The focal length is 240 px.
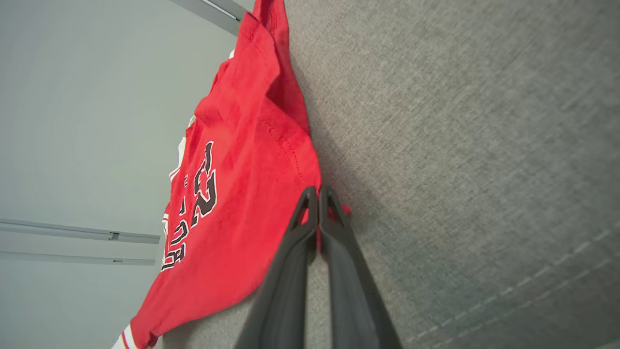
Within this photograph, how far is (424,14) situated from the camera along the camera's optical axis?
0.10m

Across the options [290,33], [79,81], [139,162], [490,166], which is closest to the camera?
[490,166]

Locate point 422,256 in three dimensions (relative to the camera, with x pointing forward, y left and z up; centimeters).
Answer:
(8.7, -4.2, -3.1)

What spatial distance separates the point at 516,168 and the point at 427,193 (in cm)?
2.8

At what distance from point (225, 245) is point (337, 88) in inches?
5.19

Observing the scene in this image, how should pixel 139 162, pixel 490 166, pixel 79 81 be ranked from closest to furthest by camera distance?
pixel 490 166
pixel 79 81
pixel 139 162

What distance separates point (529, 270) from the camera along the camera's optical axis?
6.6cm

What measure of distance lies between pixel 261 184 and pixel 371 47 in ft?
0.31

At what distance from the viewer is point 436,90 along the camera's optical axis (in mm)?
89

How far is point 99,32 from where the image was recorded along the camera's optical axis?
468 mm

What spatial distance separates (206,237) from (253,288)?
0.06 metres

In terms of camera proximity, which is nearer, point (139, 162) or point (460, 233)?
point (460, 233)

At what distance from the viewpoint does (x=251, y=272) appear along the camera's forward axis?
5.91 inches

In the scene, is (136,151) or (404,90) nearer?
(404,90)

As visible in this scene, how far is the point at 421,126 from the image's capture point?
0.301ft

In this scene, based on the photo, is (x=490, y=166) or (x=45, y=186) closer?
(x=490, y=166)

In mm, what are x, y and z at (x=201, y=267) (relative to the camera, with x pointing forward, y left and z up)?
(192, 87, -77)

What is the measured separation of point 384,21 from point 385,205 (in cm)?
8.7

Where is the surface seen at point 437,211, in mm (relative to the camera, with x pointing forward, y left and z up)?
(85, -46, -14)

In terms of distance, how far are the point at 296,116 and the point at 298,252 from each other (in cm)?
9.2

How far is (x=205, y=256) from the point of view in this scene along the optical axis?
0.19 metres

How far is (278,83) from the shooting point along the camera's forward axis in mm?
152

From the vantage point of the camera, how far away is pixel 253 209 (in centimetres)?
14.5
